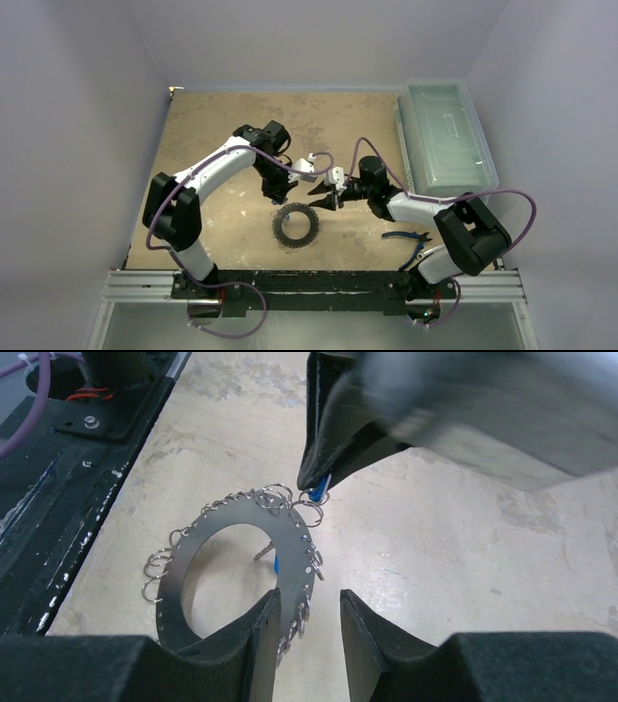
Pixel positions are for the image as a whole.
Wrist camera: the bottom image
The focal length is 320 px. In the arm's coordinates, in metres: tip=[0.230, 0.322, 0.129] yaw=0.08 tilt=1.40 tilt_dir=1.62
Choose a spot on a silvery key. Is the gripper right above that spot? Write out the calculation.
Silvery key: pixel (264, 550)
Spot straight below the gripper: (296, 621)
Gap right in the picture ≈ -0.025 m
Gap up in the picture ≈ 0.082 m
Picture right, in the arm's axes = (cos(yaw), sin(yaw)) = (cos(0.08), sin(0.08)) = (0.997, 0.080)
Picture up, in the arm's axes = (-sin(yaw), cos(yaw)) = (-0.080, 0.997)
Move = gap right × picture right + gap up × picture up = -0.025 × (0.997, 0.080) + 0.082 × (-0.080, 0.997) = (-0.031, 0.080) m
Target = tip + move = (0.230, 0.322) + (-0.031, 0.080) = (0.199, 0.402) m
Distance to move = √((-0.031)² + 0.080²) = 0.086 m
Lined up (within 0.02 m)? 0.086 ≥ 0.02, so no
